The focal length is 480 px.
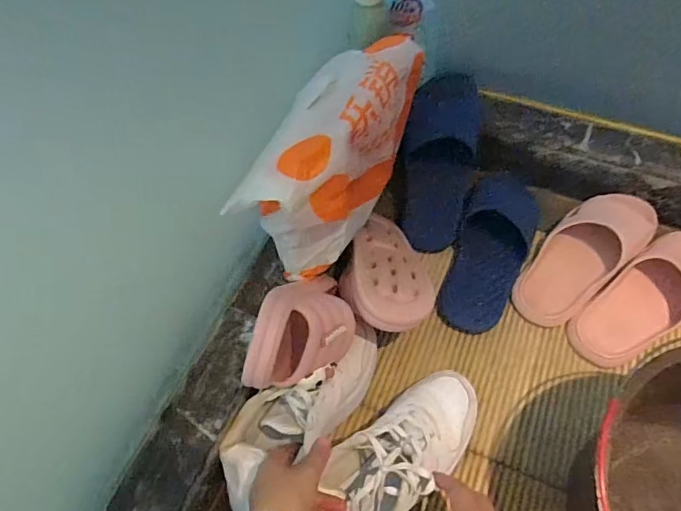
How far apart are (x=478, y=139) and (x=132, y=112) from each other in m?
0.478

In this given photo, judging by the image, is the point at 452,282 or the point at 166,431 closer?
the point at 166,431

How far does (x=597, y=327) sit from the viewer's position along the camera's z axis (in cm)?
65.4

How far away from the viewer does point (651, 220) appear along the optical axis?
0.696 metres

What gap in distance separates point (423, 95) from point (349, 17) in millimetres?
191

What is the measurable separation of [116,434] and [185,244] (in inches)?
8.18

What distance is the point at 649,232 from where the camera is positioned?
692 millimetres

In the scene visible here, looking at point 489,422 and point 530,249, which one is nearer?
point 489,422

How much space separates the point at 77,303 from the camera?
1.458 feet

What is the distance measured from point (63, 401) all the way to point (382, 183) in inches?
16.42

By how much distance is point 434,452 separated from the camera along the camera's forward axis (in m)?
0.531

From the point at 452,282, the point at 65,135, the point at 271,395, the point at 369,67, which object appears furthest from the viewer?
the point at 452,282

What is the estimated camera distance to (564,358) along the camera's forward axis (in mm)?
649

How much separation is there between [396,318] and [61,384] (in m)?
0.343

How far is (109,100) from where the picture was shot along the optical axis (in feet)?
1.519

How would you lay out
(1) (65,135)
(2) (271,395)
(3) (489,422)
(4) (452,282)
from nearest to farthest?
(1) (65,135) → (2) (271,395) → (3) (489,422) → (4) (452,282)

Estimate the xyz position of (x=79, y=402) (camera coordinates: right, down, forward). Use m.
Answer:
(-0.246, 0.138, 0.457)

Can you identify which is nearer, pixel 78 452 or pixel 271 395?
pixel 78 452

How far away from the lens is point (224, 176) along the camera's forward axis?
1.852ft

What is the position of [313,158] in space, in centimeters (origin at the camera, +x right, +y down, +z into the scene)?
(-2.4, -8.8, 44.3)

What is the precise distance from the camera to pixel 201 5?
51.5 cm

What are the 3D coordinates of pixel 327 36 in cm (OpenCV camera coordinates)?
(-1.6, -26.1, 57.9)
